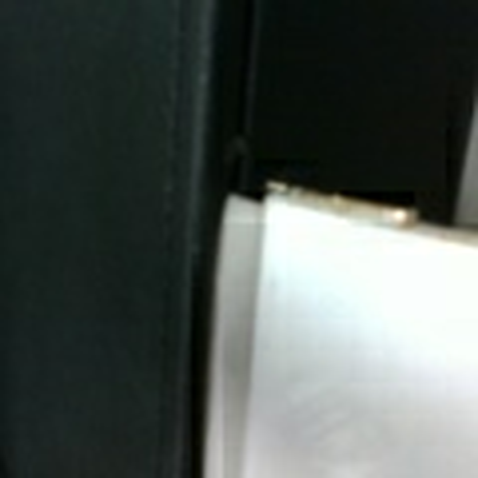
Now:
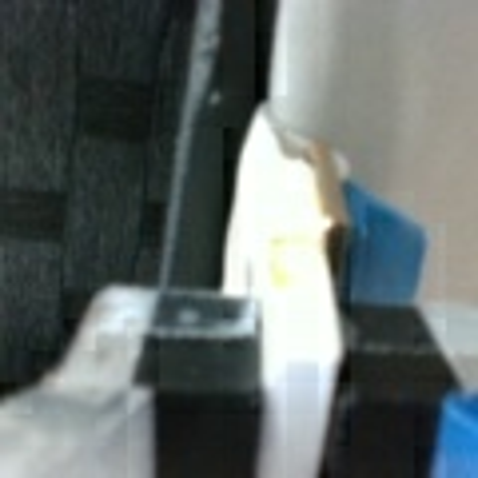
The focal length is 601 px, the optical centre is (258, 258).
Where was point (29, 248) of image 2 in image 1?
out of view
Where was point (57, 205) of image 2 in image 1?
out of view
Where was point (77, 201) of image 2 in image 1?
out of view
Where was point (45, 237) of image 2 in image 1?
out of view
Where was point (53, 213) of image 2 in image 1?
out of view
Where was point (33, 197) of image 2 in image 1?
out of view
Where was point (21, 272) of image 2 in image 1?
out of view
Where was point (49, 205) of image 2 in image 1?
out of view
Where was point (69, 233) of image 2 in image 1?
out of view
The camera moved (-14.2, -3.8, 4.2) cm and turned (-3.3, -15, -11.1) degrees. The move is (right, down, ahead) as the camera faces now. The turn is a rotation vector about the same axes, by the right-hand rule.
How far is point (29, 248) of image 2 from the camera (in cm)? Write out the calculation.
In image 1: out of view, so can't triangulate
Depth ≈ 31.9 cm
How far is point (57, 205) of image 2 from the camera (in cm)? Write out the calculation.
In image 1: out of view, so can't triangulate
Depth ≈ 30.9 cm
